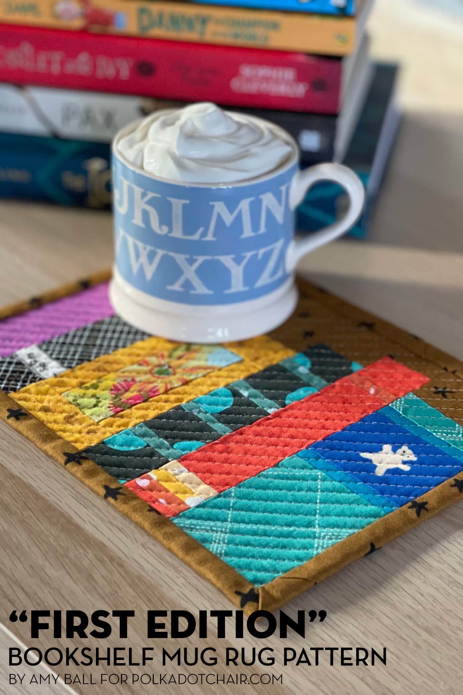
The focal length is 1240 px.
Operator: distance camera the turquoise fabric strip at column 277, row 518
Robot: 49.2 cm.
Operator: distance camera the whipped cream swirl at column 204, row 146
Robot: 54.9 cm.
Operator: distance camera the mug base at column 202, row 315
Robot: 57.6 cm.
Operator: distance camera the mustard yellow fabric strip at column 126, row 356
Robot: 57.1 cm.
